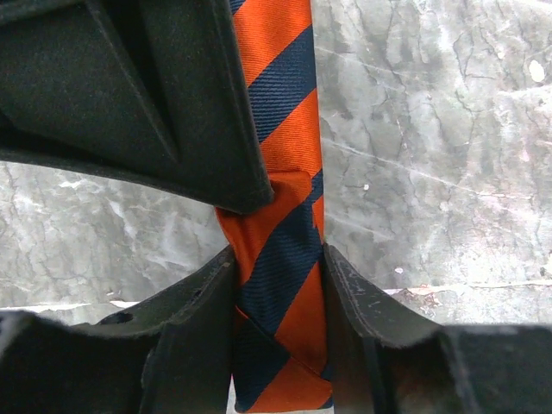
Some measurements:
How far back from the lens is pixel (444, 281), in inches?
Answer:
Around 5.8 in.
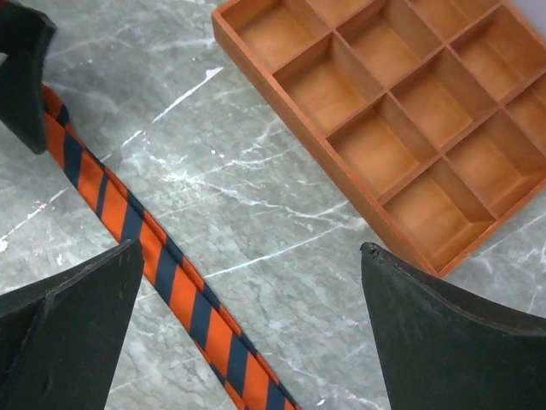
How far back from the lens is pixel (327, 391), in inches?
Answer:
Around 14.8 in.
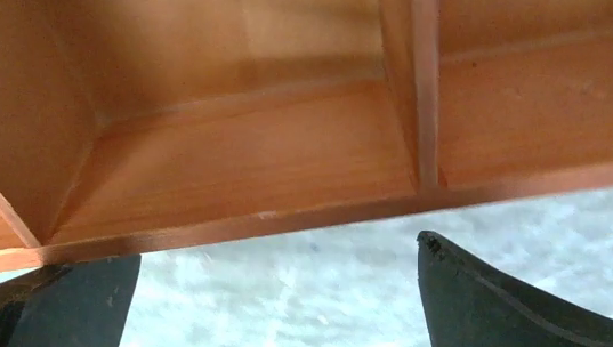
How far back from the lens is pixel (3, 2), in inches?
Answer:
Around 4.0 in.
